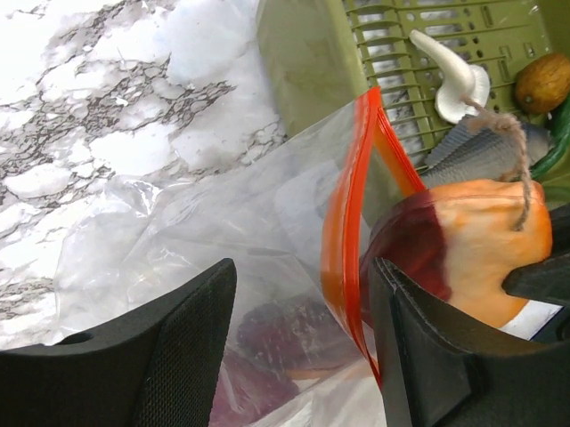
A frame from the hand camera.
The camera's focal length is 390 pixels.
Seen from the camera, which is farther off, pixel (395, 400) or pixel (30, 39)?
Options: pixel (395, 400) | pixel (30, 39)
pixel (30, 39)
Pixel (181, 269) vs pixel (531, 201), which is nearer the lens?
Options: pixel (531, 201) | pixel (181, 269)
pixel (531, 201)
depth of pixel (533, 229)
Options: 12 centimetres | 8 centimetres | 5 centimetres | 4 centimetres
12 centimetres
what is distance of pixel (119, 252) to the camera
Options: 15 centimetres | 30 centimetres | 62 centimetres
30 centimetres
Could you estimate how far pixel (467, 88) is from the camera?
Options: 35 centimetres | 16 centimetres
35 centimetres
